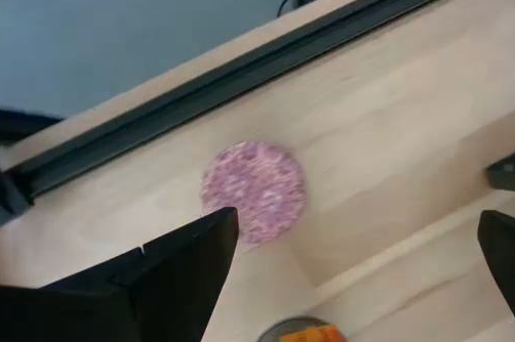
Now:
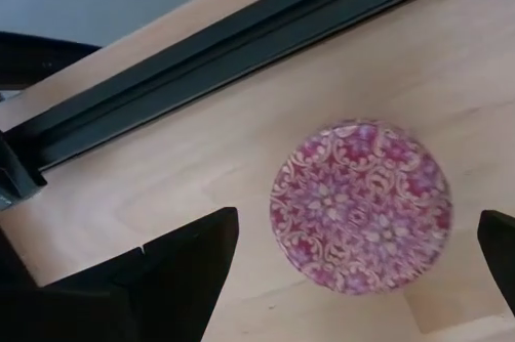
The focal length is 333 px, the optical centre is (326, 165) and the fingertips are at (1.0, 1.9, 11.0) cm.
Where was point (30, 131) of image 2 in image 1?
[25, 169]
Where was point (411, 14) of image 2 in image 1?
[278, 86]
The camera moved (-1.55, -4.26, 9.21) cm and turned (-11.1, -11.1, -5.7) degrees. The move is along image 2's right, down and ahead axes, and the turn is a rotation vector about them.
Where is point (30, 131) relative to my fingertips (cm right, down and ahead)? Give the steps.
Same point in image 1: (25, 169)
Lens distortion: small
Corrected for the turn = (25, 169) rotated by (11.1, 11.1, 5.7) degrees = (125, 84)
Shift in x = 125 - 30 = 95 px
Pixels from centre = 125 - 326 = -201 px
Depth = (focal length · move right - pixels from centre · move ahead) / shift = (333 · (-1.55) - (-201) · 9.21) / 95 = (-516.15 - (-1851.21)) / 95 = 1335.06 / 95 = 14.1 cm
Right of the camera ≈ -12.7 cm
Down from the camera ≈ -1.4 cm
Offset = (right, down, depth) - fingertips = (-12.7, -1.4, 14.1) - (1.0, 1.9, 11.0) = (-13.7, -3.3, 3.1) cm
Between the fingers? no
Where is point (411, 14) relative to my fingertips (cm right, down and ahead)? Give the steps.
Same point in image 1: (278, 86)
Lens distortion: small
Corrected for the turn = (278, 86) rotated by (11.1, 11.1, 5.7) degrees = (354, 13)
Shift in x = 354 - 411 = -57 px
Pixels from centre = 354 - 326 = 28 px
Depth = (focal length · move right - pixels from centre · move ahead) / shift = (333 · (-1.55) - 28 · 9.21) / (-57) = (-516.15 - 257.88) / (-57) = -774.03 / (-57) = 13.6 cm
Right of the camera = (x - centre x) · depth / focal length = (411 - 326) · 13.6 / 333 = 3.5 cm
Down from the camera = (y - centre y) · depth / focal length = (14 - 165) · 13.6 / 333 = -6.2 cm
Offset = (right, down, depth) - fingertips = (3.5, -6.2, 13.6) - (1.0, 1.9, 11.0) = (2.5, -8.1, 2.6) cm
Between the fingers? no
